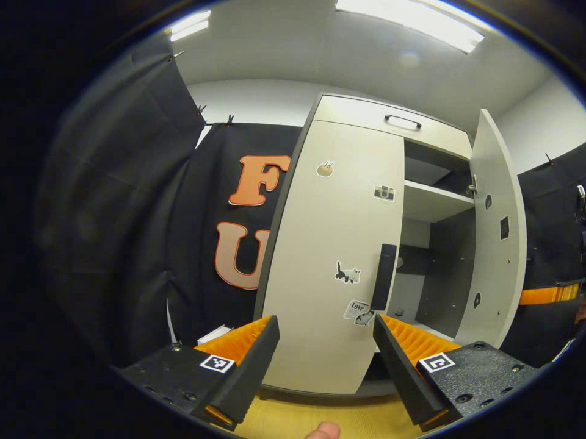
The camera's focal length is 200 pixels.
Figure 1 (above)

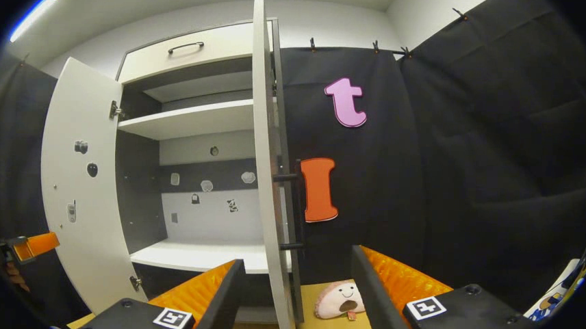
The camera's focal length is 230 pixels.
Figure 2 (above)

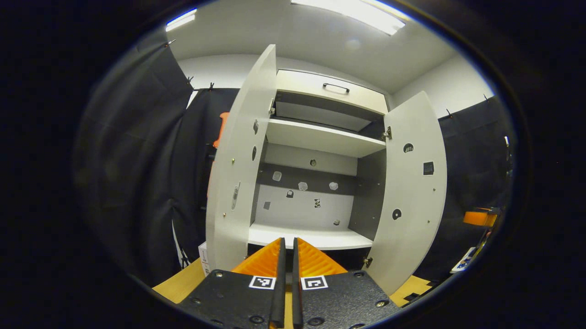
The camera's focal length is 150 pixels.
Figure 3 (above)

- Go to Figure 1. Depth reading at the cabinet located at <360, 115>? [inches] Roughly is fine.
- 18 inches
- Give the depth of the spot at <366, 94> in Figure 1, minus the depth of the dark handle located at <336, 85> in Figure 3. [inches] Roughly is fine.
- 45 inches
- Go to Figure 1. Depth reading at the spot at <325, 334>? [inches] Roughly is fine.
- 13 inches
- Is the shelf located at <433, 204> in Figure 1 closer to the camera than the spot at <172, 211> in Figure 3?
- yes
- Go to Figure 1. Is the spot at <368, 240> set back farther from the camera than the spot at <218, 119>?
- no
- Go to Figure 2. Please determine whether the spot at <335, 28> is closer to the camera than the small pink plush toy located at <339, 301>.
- no
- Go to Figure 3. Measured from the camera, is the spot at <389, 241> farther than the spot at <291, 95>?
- no
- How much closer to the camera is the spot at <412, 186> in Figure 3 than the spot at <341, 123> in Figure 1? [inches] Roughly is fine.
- 5 inches
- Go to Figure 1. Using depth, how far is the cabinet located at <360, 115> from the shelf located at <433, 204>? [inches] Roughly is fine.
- 14 inches
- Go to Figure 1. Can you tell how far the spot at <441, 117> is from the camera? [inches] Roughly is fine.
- 54 inches
